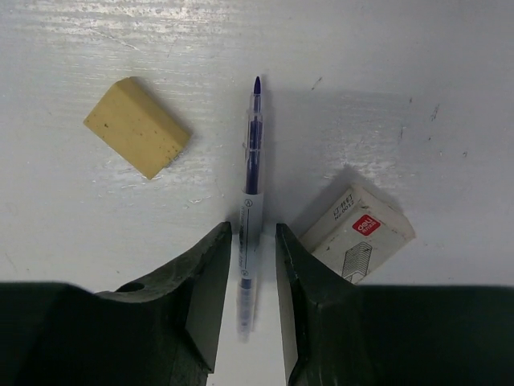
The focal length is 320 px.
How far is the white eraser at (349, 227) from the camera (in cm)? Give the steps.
Actual span ≈ 3.2 cm
Opposite edges: (330, 208), (384, 261)
Span in the image = √((384 - 330)² + (261 - 208)²) = 76 px
Distance from the camera = focal length × actual span / span in the image = 320 × 3.2 / 76 = 13.5 cm
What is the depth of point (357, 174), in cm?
13.1
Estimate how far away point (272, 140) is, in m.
0.126
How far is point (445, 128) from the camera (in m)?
0.120
